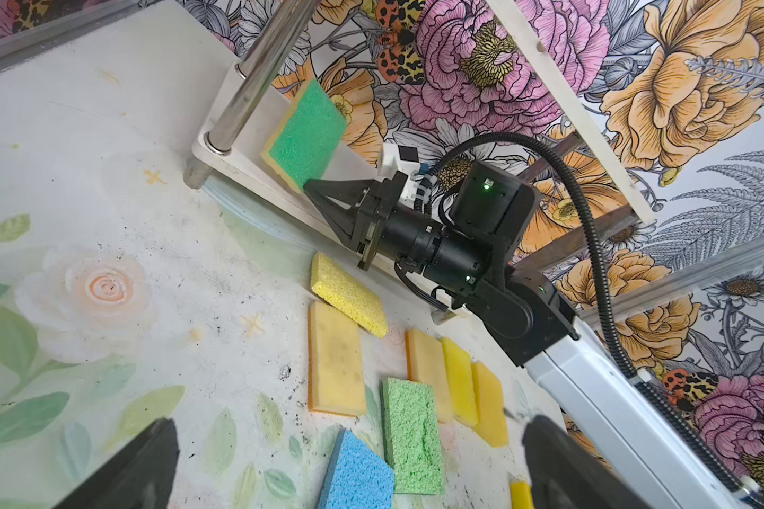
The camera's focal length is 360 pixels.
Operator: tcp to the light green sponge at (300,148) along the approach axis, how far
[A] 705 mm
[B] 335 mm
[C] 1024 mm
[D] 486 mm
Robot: B
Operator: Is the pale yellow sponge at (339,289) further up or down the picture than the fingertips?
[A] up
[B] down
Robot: A
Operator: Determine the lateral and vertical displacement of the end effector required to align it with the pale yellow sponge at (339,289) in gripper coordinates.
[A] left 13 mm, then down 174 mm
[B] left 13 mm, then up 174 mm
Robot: A
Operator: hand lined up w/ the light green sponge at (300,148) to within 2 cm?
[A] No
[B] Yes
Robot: A
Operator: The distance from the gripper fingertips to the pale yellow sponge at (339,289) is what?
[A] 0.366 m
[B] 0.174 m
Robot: A
